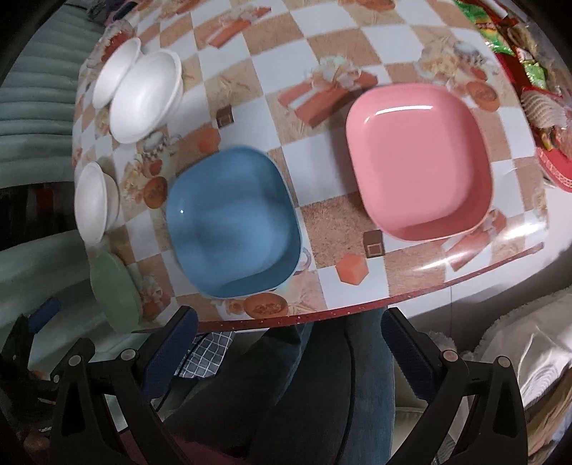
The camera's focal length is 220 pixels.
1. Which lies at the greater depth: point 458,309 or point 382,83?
Point 458,309.
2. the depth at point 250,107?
Around 18.9 centimeters.
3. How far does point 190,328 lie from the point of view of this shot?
Around 9.7 centimeters.
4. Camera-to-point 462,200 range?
Around 15.6 centimeters.
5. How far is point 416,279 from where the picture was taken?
Around 18.3 centimeters.
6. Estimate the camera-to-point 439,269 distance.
Around 17.5 centimeters.
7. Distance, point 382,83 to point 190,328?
Around 24.4 centimeters.
